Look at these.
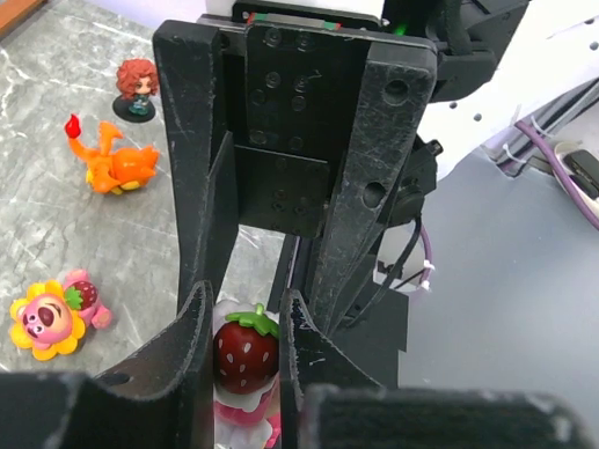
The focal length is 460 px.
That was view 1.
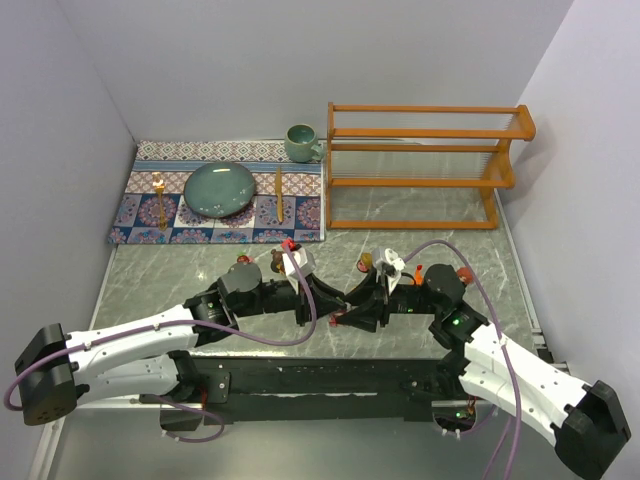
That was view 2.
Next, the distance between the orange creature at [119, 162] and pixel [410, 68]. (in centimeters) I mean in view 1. 34
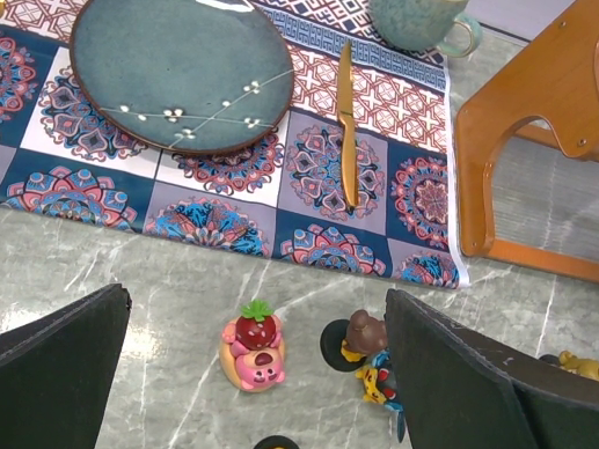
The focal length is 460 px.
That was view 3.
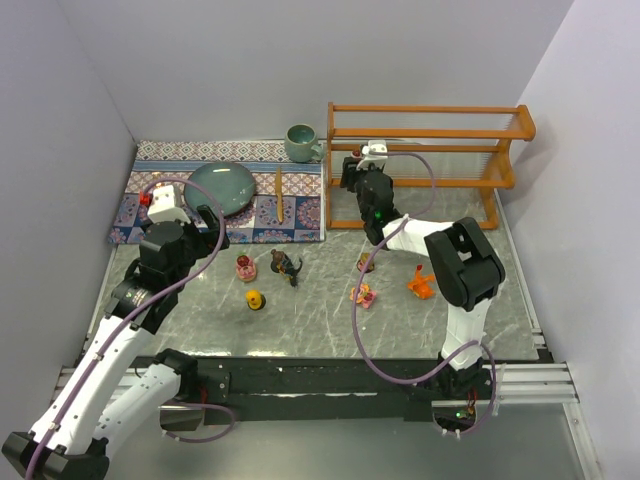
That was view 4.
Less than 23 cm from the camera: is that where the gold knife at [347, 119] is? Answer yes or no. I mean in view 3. No.
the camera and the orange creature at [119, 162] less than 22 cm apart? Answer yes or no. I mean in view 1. No.
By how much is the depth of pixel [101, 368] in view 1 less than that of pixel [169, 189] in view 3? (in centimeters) 8
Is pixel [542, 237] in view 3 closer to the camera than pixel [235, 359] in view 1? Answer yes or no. No.
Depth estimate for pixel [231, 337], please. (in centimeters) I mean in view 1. 13
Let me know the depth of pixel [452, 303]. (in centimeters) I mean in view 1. 50
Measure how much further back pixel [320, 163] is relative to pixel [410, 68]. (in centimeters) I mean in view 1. 5
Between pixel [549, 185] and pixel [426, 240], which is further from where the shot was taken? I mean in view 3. pixel [549, 185]
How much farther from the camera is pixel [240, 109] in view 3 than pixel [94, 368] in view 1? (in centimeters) 12
